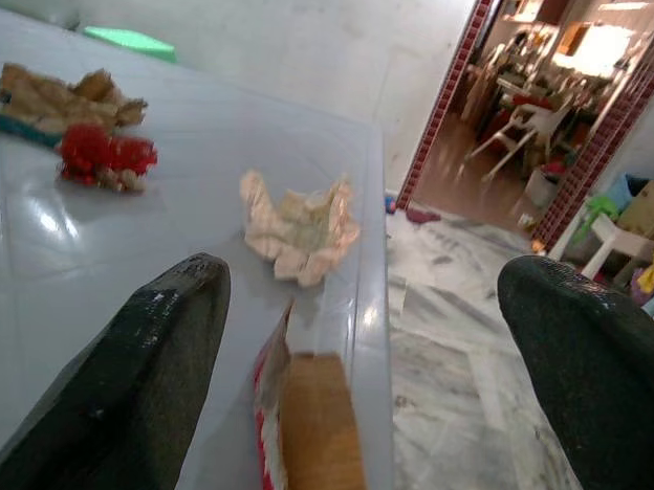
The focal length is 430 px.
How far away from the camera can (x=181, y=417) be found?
0.238 feet

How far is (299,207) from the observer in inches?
14.77

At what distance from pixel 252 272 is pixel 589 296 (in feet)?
0.909

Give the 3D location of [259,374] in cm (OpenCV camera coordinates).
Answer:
(-3.7, 7.0, 23.2)

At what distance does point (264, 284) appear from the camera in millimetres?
323

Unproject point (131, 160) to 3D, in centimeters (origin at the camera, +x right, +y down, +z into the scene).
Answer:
(-17.1, -7.4, 37.3)

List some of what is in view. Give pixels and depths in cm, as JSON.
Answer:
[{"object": "carton", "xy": [310, 424], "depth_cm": 21.1}, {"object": "cream paper", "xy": [299, 220], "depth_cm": 36.2}]

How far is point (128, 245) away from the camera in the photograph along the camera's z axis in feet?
1.033

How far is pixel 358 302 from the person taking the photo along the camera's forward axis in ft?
1.105

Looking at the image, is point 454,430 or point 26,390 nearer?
point 26,390

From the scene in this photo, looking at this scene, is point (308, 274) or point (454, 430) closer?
point (308, 274)

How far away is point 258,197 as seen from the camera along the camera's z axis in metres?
0.353

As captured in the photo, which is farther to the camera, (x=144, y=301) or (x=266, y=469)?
(x=266, y=469)

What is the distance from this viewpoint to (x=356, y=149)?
0.689 meters

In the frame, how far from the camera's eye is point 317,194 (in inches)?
15.51

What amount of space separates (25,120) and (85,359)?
0.452m

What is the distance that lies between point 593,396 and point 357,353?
22.4cm

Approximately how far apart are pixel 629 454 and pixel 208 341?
0.073m
